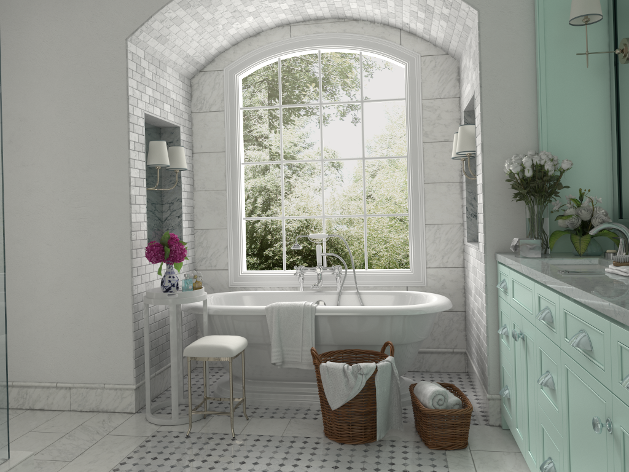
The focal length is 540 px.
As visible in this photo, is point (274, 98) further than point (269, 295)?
Yes

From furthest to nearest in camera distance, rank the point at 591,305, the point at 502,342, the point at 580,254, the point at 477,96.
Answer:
1. the point at 477,96
2. the point at 502,342
3. the point at 580,254
4. the point at 591,305

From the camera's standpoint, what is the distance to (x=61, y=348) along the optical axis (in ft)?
13.4

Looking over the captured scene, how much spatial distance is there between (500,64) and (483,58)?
12 cm

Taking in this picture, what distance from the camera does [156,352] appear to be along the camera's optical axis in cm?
433

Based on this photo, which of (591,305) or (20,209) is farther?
(20,209)

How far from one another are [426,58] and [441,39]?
28 centimetres

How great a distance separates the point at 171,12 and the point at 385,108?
6367 mm

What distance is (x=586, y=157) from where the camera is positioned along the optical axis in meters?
3.44

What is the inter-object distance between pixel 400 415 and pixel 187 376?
222cm

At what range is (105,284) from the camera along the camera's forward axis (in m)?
4.03

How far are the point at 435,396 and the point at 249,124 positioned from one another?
7887 millimetres

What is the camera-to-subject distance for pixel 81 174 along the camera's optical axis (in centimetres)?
406

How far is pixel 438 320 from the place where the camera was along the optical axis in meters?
4.83

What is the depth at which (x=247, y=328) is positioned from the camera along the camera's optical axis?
404cm

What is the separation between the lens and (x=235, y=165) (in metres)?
5.12

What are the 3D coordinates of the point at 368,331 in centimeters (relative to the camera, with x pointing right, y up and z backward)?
(38, -85, -390)

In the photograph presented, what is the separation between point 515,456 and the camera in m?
3.13

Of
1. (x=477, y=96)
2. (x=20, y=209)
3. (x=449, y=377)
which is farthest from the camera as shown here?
(x=449, y=377)

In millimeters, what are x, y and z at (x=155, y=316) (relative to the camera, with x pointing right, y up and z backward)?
(-1268, -825, -4329)

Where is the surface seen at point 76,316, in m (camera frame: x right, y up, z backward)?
(-1.78, -0.77, -4.07)

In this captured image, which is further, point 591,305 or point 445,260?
point 445,260

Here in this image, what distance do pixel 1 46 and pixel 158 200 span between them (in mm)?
1681
